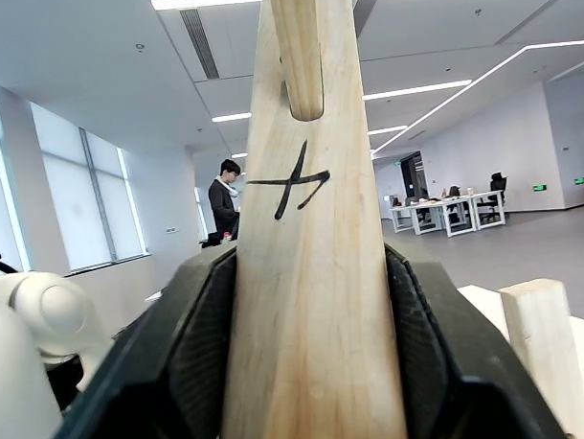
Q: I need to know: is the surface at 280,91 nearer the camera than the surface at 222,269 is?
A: No.
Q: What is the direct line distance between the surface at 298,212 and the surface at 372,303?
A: About 3.1 centimeters.
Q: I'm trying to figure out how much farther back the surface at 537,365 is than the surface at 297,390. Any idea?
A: About 10.8 centimeters.
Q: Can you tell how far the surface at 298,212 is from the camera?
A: About 8.1 centimeters.
